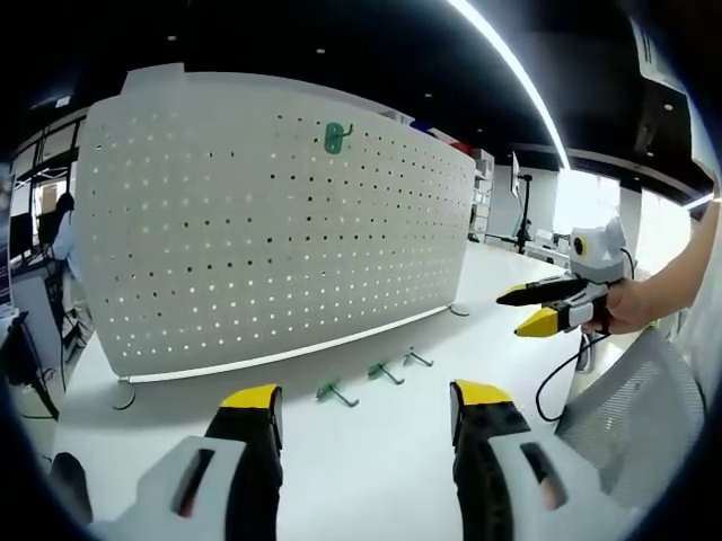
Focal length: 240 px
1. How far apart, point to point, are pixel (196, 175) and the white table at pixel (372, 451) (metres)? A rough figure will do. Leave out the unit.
0.35
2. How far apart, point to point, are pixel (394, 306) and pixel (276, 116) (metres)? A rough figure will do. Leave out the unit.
0.37
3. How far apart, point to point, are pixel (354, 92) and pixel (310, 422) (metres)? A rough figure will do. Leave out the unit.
3.54
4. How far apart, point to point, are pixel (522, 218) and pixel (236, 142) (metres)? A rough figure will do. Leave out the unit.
2.33
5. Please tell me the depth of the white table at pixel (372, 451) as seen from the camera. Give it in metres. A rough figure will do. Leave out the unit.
0.20
